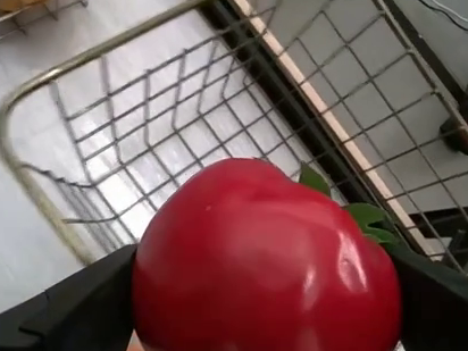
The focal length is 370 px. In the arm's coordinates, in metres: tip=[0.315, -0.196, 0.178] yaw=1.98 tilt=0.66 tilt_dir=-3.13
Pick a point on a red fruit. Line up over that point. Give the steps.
Red fruit: pixel (264, 281)
Going straight down, the gripper lands at: (260, 261)
Offset right in the image ~ -0.009 m
Offset up in the image ~ -0.007 m
Image right, in the arm's axes = (cos(yaw), sin(yaw)) = (cos(1.98), sin(1.98)) = (-0.398, 0.917)
Image up, in the arm's axes = (-sin(yaw), cos(yaw)) = (-0.917, -0.398)
Move = offset right * image right + offset up * image up = -0.009 * (-0.398, 0.917) + (-0.007) * (-0.917, -0.398) = (0.010, -0.005) m
New position = tip + move = (0.315, -0.196) + (0.010, -0.005) = (0.325, -0.201) m
Length of the move = sqrt(0.010**2 + (-0.005)**2) = 0.011 m
Lined up before moving (within 0.02 m)? 0.011 < 0.02, so yes
